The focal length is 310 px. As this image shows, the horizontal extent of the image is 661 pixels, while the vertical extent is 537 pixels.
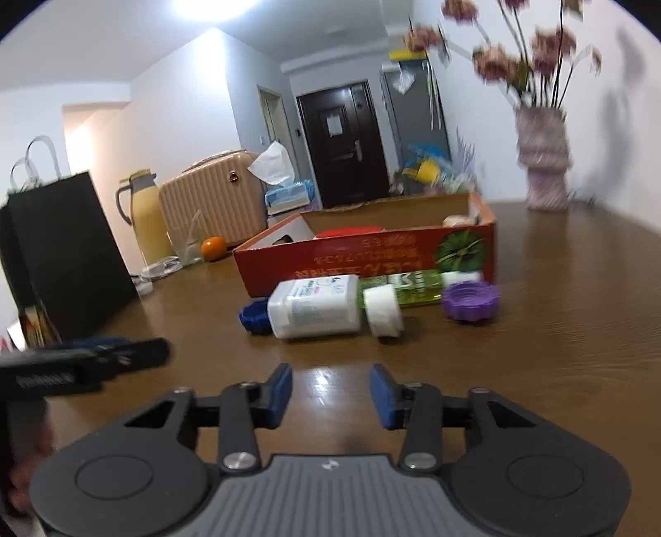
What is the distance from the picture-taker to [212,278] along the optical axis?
56.5cm

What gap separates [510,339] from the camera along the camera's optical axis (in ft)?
0.730

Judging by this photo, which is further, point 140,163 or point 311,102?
point 311,102

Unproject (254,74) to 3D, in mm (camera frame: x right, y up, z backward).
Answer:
(-940, 2707, -2893)

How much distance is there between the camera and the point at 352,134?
430.2 centimetres

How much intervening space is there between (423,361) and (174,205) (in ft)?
2.451

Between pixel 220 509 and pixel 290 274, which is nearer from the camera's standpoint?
pixel 220 509

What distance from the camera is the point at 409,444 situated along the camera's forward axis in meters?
0.063

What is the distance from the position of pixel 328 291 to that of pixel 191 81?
3.360m

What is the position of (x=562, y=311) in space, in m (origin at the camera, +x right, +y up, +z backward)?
(0.218, -0.012, -0.232)

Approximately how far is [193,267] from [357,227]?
412mm

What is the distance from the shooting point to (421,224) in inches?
20.32

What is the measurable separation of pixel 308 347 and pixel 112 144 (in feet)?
13.677

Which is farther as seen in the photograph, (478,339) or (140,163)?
(140,163)

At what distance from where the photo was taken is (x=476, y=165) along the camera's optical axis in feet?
5.956

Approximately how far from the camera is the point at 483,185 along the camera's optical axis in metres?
1.758

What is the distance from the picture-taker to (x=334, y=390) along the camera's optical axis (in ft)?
0.730

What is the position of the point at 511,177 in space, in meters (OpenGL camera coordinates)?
(0.876, 0.593, -1.232)

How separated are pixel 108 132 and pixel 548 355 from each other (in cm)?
444.0

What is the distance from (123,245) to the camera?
329.4 cm

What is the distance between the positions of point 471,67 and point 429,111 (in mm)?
1382

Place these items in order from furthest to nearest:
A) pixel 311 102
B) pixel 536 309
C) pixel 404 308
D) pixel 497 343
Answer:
1. pixel 311 102
2. pixel 404 308
3. pixel 536 309
4. pixel 497 343

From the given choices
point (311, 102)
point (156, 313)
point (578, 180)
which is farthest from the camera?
point (311, 102)
